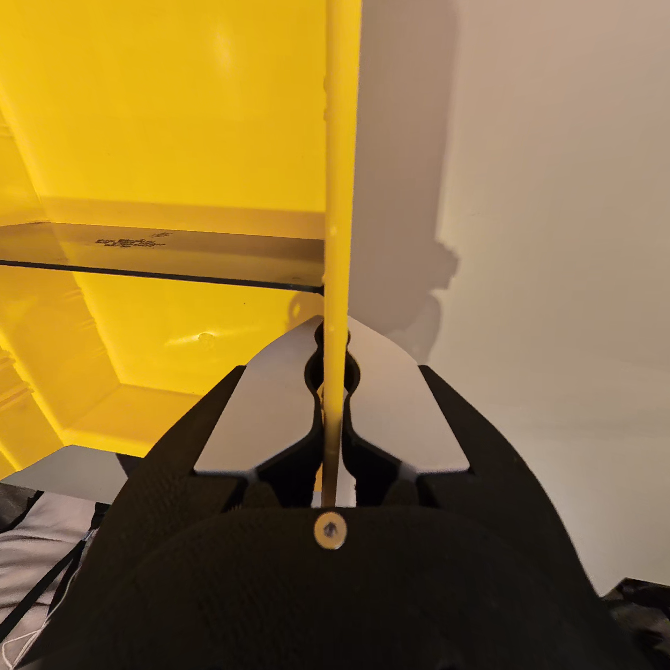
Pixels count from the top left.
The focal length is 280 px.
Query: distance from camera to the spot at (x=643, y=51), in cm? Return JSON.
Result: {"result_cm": 10.3}
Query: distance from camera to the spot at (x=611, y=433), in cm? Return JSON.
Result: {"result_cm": 18.4}
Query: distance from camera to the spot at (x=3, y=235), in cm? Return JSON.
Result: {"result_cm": 14.4}
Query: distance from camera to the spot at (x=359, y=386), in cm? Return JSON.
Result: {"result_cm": 8.7}
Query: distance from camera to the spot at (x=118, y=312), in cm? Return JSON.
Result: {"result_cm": 19.5}
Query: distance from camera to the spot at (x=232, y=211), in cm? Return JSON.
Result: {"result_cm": 15.0}
